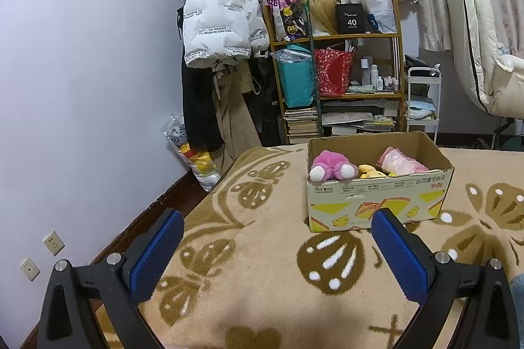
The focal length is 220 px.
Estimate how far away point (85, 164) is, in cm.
72.6
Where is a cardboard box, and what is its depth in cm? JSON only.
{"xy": [338, 205], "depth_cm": 32.1}
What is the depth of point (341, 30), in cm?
101.5
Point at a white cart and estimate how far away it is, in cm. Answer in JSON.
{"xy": [412, 80], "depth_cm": 94.9}
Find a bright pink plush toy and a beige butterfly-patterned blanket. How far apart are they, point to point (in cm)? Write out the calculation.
Bright pink plush toy: pixel (330, 165), depth ≈ 31.1 cm
Beige butterfly-patterned blanket: pixel (288, 302), depth ≈ 25.0 cm
Offset in the image plane ≈ 19.5 cm
Depth offset = 31.1 - 25.0 = 6.1 cm
Total distance = √(offset in the image plane² + depth offset²) = √(19.5² + 6.1²) = 20.4 cm
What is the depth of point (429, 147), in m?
0.361
